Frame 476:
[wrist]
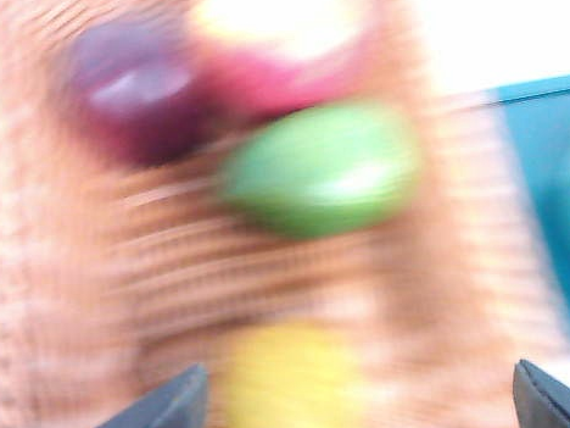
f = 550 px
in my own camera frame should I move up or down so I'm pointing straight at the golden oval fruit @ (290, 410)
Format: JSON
{"estimate": "down"}

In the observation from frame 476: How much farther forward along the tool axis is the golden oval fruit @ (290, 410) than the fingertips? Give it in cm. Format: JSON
{"estimate_cm": 6.5}

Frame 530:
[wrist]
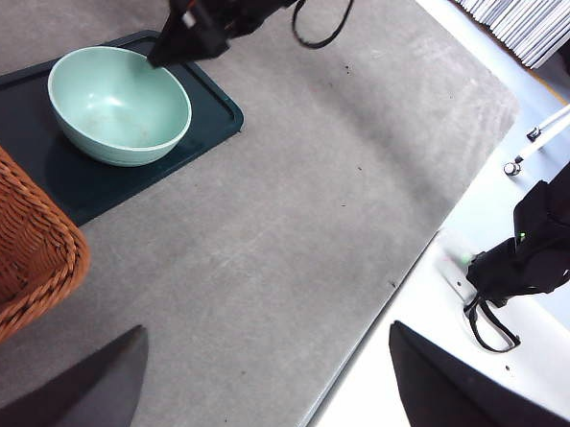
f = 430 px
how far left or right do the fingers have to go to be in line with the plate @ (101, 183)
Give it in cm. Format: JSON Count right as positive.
{"right_cm": -15.5}

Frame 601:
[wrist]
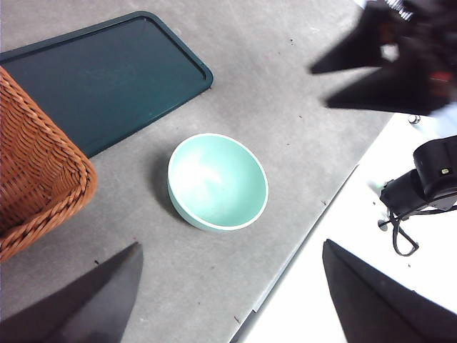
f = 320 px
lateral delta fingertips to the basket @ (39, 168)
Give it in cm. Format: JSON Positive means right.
{"right_cm": -19.1}

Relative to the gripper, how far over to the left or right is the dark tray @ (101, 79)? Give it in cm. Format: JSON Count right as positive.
{"right_cm": -17.3}

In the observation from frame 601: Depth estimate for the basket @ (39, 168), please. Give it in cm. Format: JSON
{"estimate_cm": 31.9}

